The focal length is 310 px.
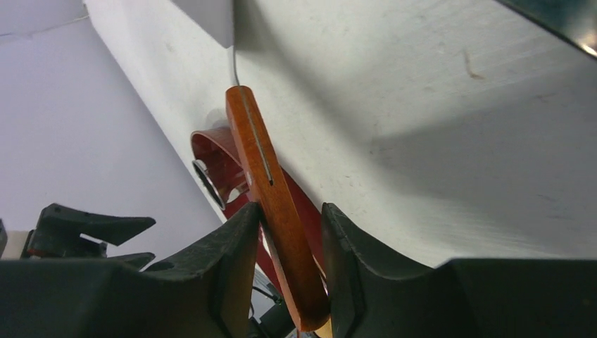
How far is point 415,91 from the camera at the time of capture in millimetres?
111

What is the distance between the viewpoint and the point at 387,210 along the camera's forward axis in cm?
16.6

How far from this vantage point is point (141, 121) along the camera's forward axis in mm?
790

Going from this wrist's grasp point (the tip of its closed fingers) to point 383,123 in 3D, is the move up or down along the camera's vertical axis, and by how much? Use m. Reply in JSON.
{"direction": "up", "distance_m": 0.038}

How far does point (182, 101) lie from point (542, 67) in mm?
402

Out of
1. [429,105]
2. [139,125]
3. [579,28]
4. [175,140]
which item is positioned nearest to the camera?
[579,28]

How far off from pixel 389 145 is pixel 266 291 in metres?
0.600

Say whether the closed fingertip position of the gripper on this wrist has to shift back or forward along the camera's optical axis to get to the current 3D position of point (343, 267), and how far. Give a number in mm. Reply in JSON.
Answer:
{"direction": "back", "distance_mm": 64}

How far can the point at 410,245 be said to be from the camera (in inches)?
6.58

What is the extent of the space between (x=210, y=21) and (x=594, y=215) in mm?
221

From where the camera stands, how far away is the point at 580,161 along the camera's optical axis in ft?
0.266

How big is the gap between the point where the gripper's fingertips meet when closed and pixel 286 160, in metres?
0.095

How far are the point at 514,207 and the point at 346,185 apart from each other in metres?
0.095

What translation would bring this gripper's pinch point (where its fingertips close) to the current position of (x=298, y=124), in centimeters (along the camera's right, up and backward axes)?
(0.5, 4.6, -4.4)

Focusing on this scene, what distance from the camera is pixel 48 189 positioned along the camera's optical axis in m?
0.701

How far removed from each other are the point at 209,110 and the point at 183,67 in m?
0.052

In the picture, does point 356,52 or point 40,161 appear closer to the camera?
point 356,52

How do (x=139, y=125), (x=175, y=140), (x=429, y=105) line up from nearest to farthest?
(x=429, y=105)
(x=175, y=140)
(x=139, y=125)

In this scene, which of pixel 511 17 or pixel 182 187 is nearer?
pixel 511 17

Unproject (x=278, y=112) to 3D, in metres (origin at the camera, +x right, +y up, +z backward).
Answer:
(-0.012, 0.038, -0.206)

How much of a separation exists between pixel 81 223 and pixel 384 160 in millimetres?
404

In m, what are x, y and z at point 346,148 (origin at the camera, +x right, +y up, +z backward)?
(0.027, 0.011, -0.166)

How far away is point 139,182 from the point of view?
2.576 feet

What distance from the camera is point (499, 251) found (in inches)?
4.72

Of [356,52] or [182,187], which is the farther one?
[182,187]

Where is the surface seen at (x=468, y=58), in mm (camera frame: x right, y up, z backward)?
(51, 33, -90)

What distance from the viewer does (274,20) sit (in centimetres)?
15.4
